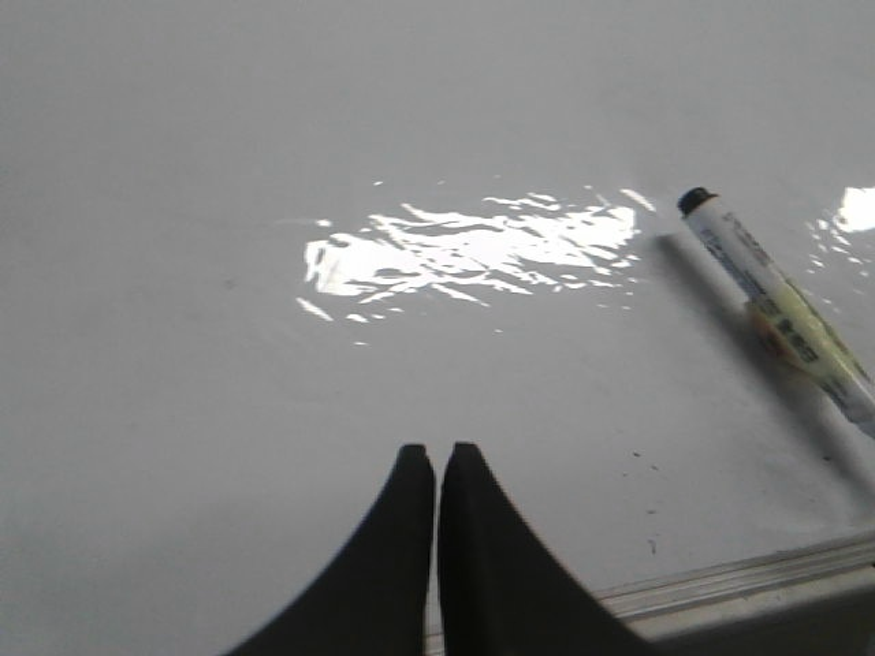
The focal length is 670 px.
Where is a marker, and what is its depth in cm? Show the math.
Pixel: (773, 302)
Edges: (760, 332), (804, 295)
Apparent span = sqrt((804 - 760)^2 + (332 - 295)^2) = 57 px
Physical span ≈ 2.1 cm
Depth = focal length * physical span / apparent span = 670 * 2.1 / 57 = 24.7 cm
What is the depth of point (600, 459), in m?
0.23
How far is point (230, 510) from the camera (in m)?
0.20
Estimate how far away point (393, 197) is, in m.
0.26
